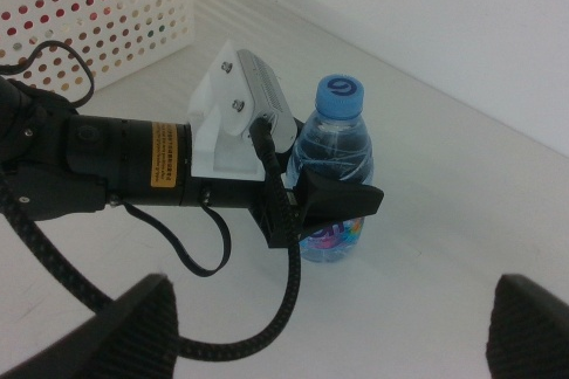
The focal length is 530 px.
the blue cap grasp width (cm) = 2.8
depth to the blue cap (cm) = 33.3
